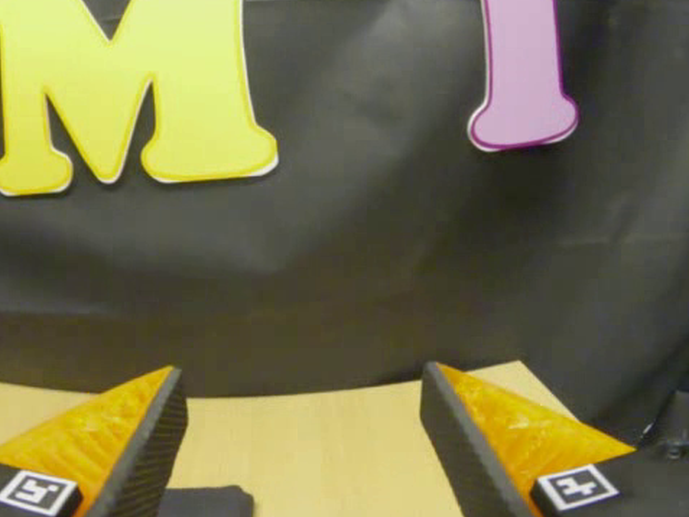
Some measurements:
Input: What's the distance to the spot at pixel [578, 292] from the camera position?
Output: about 66.6 cm
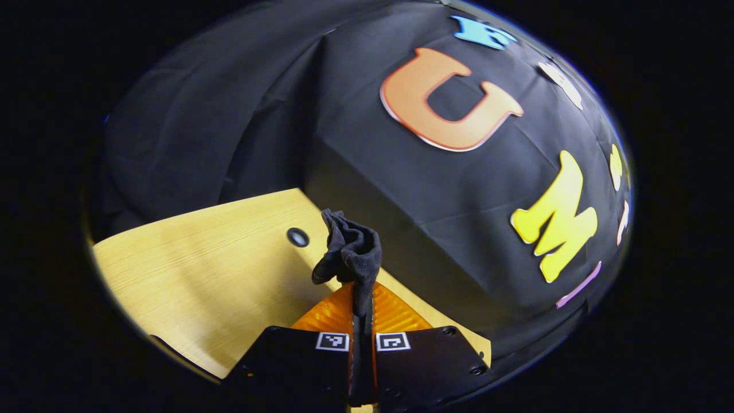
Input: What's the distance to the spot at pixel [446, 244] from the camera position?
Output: about 37.8 cm
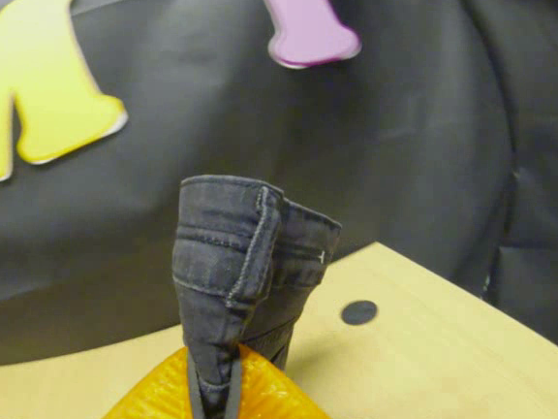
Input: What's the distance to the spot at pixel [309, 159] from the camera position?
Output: about 46.8 cm
